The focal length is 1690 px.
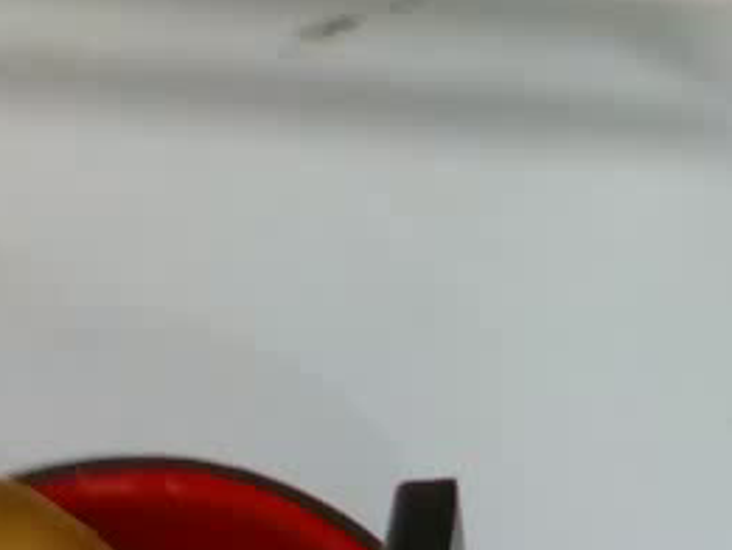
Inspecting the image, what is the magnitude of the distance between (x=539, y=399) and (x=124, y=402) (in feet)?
0.391

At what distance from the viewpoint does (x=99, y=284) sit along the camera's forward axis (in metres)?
0.480

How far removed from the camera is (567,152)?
1.599 feet

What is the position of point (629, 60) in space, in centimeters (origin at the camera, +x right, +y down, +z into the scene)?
(7.6, -6.2, 48.5)

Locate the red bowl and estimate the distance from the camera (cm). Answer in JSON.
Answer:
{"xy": [236, 537], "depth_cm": 37.1}

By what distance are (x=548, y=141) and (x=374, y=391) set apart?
88 millimetres

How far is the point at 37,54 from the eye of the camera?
46.7 centimetres

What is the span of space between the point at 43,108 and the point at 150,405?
8.7 centimetres

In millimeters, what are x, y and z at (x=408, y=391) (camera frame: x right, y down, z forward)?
(12, 34, 496)

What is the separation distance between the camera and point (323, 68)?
0.475 meters

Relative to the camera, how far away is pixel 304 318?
1.603 ft

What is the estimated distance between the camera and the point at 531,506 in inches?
20.02

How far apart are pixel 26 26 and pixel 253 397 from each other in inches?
4.66

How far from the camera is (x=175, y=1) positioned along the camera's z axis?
0.468 m

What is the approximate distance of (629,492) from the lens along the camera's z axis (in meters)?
0.511
